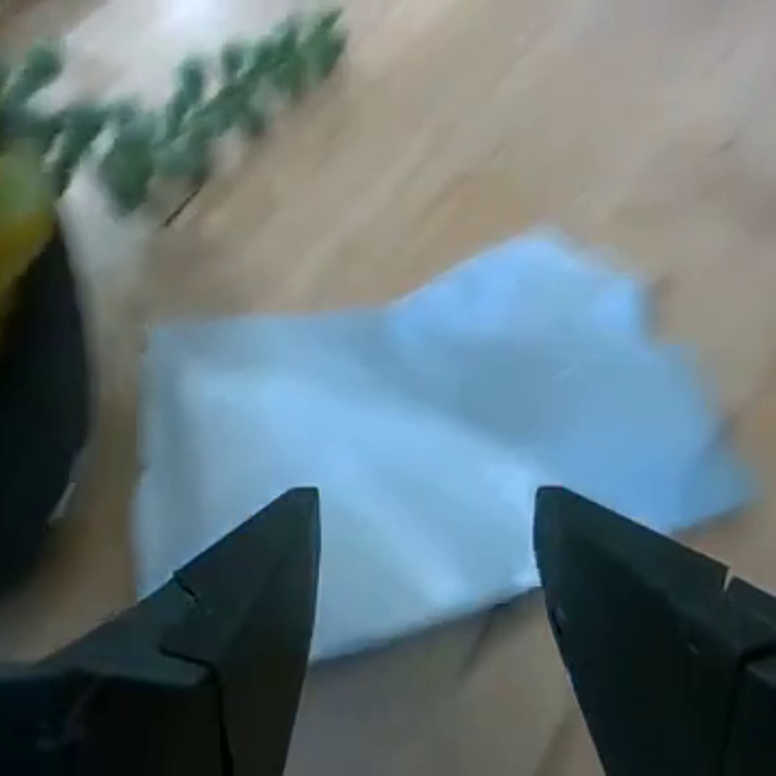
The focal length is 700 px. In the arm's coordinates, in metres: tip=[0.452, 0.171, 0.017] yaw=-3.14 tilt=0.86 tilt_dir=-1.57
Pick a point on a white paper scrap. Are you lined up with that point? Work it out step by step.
White paper scrap: pixel (419, 440)
Where the gripper would land, going straight down: (423, 522)
Offset right in the image ~ 0.000 m
Offset up in the image ~ 0.014 m
Image right, in the arm's axes = (cos(yaw), sin(yaw)) = (cos(-3.14), sin(-3.14)) = (-1.000, -0.002)
Image up, in the arm's axes = (-sin(yaw), cos(yaw)) = (0.002, -1.000)
Move = offset right * image right + offset up * image up = 0.000 * (-1.000, -0.002) + 0.014 * (0.002, -1.000) = (0.000, -0.014) m
Goal = tip + move = (0.452, 0.171) + (0.000, -0.014) = (0.452, 0.157) m
Distance to move = sqrt(0.000**2 + (-0.014)**2) = 0.014 m
Lined up (within 0.02 m)? 0.014 < 0.02, so yes
